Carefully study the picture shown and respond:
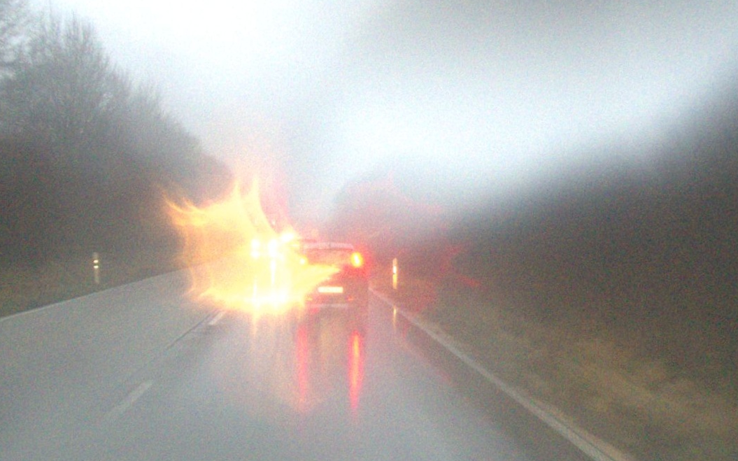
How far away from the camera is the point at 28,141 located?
3995cm

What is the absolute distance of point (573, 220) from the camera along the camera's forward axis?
1187 inches

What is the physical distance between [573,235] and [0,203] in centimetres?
1789

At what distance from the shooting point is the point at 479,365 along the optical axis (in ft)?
46.3

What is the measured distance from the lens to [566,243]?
1199 inches

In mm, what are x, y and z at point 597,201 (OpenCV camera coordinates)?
(6790, -808, 33807)

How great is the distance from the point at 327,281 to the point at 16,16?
16965 millimetres

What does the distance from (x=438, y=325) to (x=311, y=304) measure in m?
3.75

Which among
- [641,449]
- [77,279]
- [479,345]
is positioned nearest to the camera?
[641,449]

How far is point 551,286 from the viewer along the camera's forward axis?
3028 centimetres

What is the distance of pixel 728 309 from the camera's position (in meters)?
17.5

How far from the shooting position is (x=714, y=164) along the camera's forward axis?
72.1ft

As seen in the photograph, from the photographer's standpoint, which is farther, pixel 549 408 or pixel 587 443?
pixel 549 408

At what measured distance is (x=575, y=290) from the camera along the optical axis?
95.4 feet

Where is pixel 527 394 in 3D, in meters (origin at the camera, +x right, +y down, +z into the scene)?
(1.60, 1.59, 11.49)

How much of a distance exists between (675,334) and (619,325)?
14.8ft

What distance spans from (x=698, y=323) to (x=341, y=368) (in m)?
7.12

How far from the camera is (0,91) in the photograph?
35.8 metres

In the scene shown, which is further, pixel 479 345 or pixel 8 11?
pixel 8 11

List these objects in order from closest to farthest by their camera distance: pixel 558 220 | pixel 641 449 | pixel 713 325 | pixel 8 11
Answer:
pixel 641 449 < pixel 713 325 < pixel 558 220 < pixel 8 11

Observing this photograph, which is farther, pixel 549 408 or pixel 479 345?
pixel 479 345

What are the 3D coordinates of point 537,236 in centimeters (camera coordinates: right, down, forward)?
(456, 14, 3073)

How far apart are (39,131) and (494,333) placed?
110 ft
